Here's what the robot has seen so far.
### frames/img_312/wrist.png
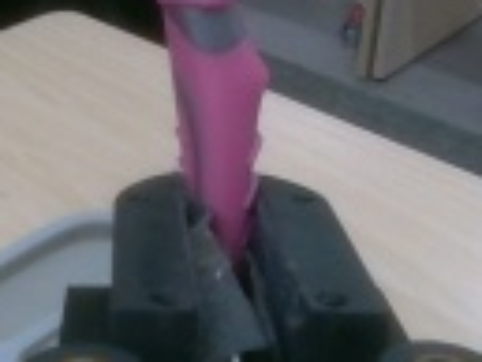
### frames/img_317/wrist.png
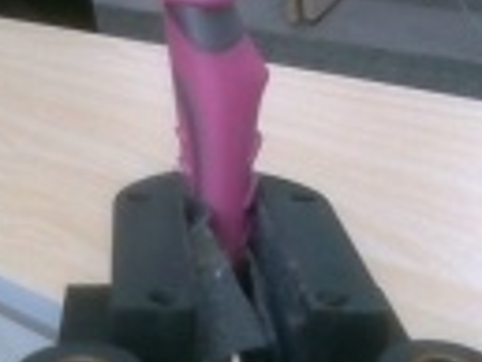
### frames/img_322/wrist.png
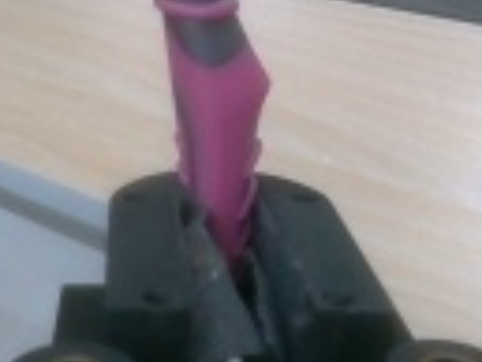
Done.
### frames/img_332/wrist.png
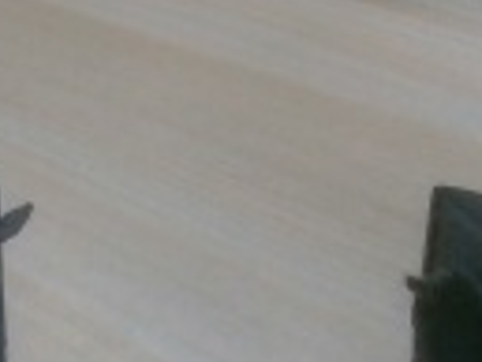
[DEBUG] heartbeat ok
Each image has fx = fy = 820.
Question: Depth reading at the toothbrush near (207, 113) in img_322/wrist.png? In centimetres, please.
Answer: 10.1

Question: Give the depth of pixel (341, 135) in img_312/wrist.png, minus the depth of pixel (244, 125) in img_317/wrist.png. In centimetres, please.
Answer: 43.2

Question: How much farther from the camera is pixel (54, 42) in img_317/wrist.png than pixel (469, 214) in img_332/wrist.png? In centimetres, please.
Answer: 41.1

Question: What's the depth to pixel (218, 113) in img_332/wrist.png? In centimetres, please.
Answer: 20.9

